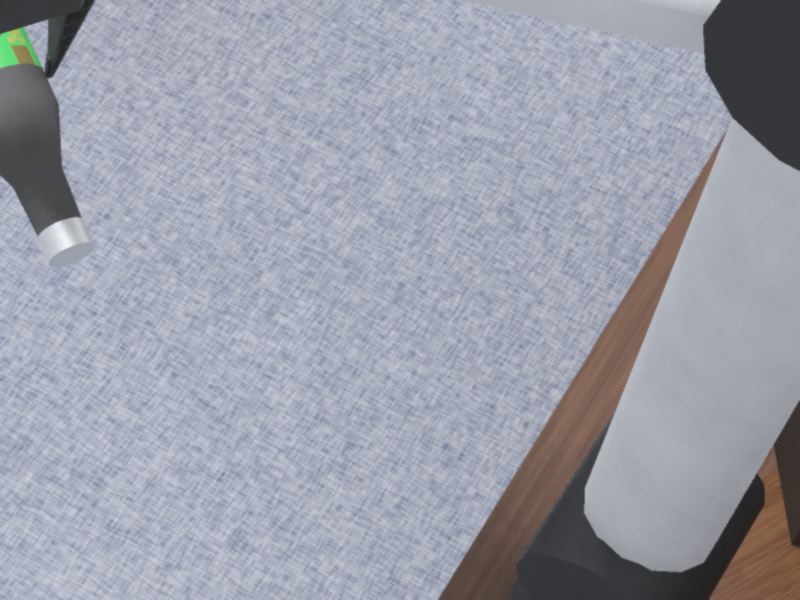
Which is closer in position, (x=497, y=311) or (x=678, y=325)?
(x=678, y=325)

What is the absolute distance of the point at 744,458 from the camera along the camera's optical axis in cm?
102.0

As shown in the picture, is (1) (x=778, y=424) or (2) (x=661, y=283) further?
(2) (x=661, y=283)

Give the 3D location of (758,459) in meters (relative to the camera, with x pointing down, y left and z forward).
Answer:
(0.081, -0.182, 1.039)

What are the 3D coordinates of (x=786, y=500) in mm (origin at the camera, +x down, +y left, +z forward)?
(140, -271, 1433)

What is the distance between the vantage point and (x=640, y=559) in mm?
1153

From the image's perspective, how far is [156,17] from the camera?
257.2 centimetres

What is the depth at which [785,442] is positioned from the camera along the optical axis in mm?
1428

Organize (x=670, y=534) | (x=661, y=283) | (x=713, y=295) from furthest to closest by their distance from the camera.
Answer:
(x=661, y=283) → (x=670, y=534) → (x=713, y=295)

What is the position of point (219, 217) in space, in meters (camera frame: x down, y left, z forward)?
(-0.098, 0.215, 2.433)

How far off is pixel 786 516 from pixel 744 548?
40mm

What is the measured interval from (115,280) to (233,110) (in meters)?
0.273

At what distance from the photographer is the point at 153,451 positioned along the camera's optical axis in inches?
89.92

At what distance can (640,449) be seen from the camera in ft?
3.448

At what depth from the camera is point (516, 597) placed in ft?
4.480

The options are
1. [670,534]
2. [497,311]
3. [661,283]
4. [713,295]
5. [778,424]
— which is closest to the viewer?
[713,295]

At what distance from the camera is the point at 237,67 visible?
2538mm

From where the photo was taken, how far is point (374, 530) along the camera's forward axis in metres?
2.245

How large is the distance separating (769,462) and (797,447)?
2.55 inches

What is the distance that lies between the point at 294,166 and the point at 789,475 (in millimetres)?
1157

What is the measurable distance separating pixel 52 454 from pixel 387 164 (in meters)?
0.538

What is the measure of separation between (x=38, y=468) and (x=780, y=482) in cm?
106.2
